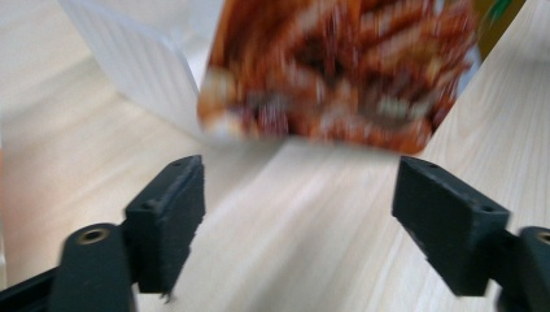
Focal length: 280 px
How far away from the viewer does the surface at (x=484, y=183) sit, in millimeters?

204 mm

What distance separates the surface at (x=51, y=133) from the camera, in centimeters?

21.0 cm

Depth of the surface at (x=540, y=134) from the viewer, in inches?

9.3 in

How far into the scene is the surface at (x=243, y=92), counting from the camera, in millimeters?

148 mm

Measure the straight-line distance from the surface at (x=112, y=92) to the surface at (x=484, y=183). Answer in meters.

0.303 m

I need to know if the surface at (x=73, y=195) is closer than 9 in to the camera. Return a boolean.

true

